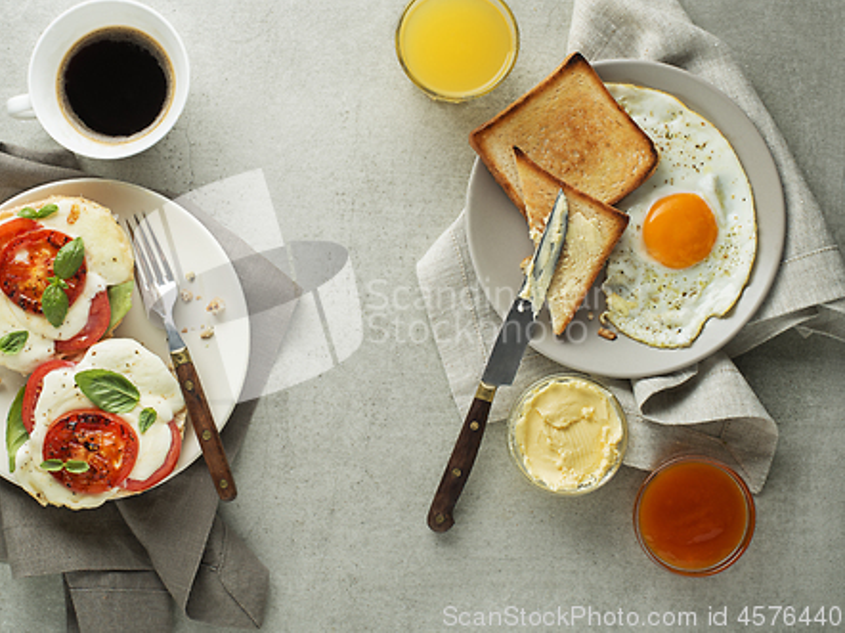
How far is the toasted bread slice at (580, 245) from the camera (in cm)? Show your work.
Edges: (513, 147), (559, 335)
Physical span ≈ 12.4 cm
Span in pixels = √((559 − 513)² + (335 − 147)²) = 194 px
Focal length ≈ 1580 px
Depth = focal length × physical span / span in pixels = 1580 × 12.4 / 194 = 101.0 cm
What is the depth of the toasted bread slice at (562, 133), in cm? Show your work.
Edges: (507, 196), (621, 108)
Physical span ≈ 9.3 cm
Span in pixels = √((621 − 507)² + (196 − 108)²) = 144 px
Depth = focal length × physical span / span in pixels = 1580 × 9.3 / 144 = 102.0 cm
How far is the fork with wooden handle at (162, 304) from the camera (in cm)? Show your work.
Edges: (133, 215), (234, 498)
Physical span ≈ 19.3 cm
Span in pixels = √((234 − 133)² + (498 − 215)²) = 300 px
Depth = focal length × physical span / span in pixels = 1580 × 19.3 / 300 = 101.6 cm
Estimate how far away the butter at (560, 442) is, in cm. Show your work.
Edges: (567, 374), (567, 494)
Physical span ≈ 7.9 cm
Span in pixels = 494 − 374 = 120 px
Depth = focal length × physical span / span in pixels = 1580 × 7.9 / 120 = 104.0 cm
